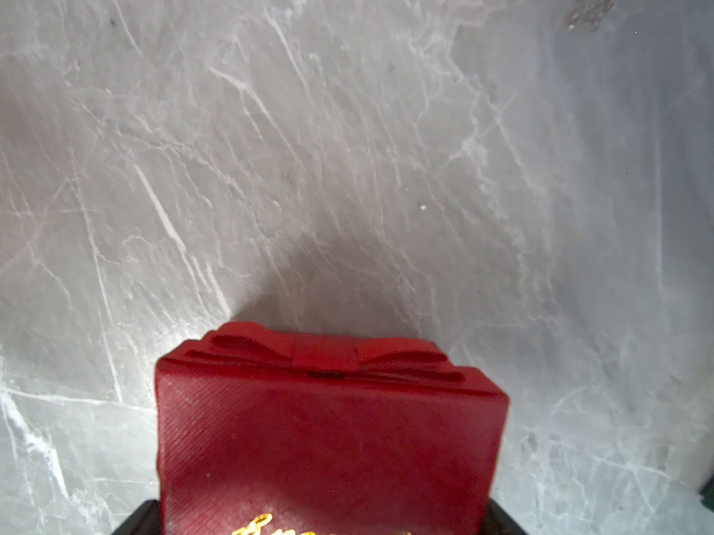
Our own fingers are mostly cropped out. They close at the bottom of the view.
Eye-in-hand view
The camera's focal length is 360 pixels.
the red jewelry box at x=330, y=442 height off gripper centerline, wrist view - Up 2.6 centimeters.
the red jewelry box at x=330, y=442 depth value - 8.3 centimeters.
